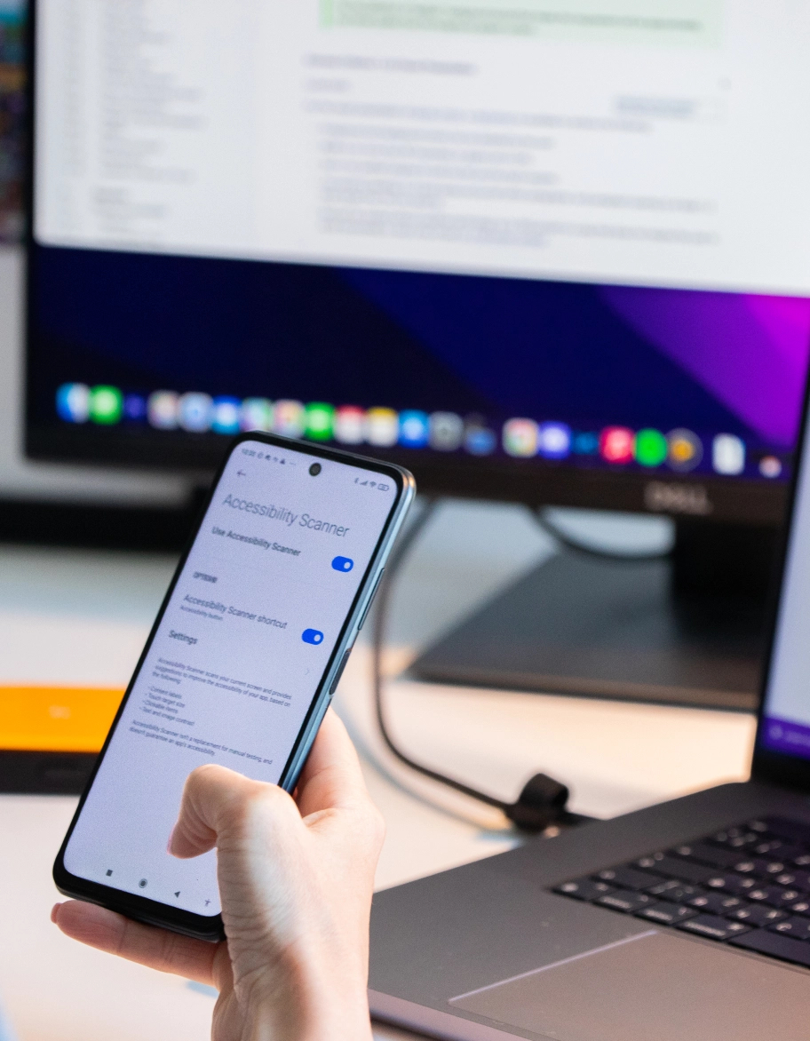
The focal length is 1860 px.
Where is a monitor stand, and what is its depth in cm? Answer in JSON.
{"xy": [624, 624], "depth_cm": 93.1}
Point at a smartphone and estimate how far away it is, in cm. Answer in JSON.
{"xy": [234, 666], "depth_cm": 59.6}
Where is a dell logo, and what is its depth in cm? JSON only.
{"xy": [677, 498], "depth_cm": 87.3}
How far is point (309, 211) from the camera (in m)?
0.88
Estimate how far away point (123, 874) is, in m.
0.59
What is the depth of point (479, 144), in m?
0.86
